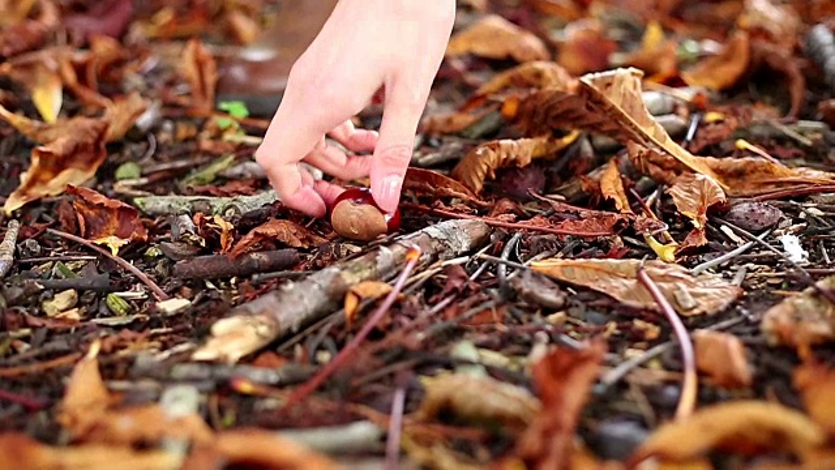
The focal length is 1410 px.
The range from the camera to the horse chestnut seed is 66.4 centimeters.
The width of the horse chestnut seed is 3.2 centimeters.
Measured across, the thin branch at (x=360, y=334) comes to 0.3 centimeters.
